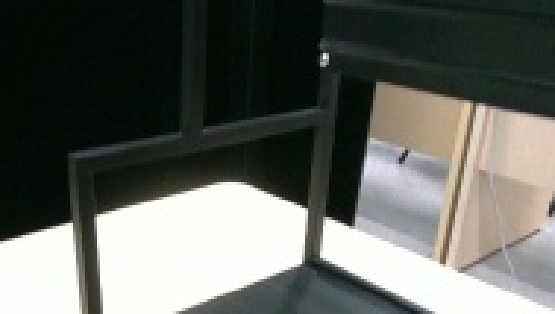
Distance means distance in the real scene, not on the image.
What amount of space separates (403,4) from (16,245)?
1.136 feet

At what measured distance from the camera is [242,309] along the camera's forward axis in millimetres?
416

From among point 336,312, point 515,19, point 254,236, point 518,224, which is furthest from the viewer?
point 518,224

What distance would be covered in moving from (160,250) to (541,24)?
0.32 m

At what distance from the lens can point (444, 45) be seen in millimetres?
367

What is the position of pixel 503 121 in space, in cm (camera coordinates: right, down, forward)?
(55.4, -8.2, 169.0)

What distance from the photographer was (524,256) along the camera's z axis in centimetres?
202.0

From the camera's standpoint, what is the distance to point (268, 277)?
0.46m

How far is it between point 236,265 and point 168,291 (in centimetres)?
6.7

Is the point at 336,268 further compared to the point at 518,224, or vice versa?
the point at 518,224

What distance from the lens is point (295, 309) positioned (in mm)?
422

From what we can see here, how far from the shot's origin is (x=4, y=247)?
0.49 metres

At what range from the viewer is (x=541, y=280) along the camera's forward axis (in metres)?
1.87

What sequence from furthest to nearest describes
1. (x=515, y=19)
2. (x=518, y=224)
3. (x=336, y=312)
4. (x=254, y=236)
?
(x=518, y=224) > (x=254, y=236) > (x=336, y=312) > (x=515, y=19)

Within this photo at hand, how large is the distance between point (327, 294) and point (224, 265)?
9.2 cm

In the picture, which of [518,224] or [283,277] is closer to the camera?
[283,277]

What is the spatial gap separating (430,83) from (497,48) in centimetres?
4.1

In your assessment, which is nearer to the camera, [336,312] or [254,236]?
[336,312]

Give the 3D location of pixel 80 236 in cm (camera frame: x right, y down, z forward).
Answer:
(-10.8, 4.3, 33.9)

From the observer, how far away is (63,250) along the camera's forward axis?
0.50m

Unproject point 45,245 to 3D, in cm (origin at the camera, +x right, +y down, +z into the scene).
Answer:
(-19.1, 7.2, 50.4)

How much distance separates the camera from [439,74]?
370 mm

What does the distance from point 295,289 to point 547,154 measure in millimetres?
1335
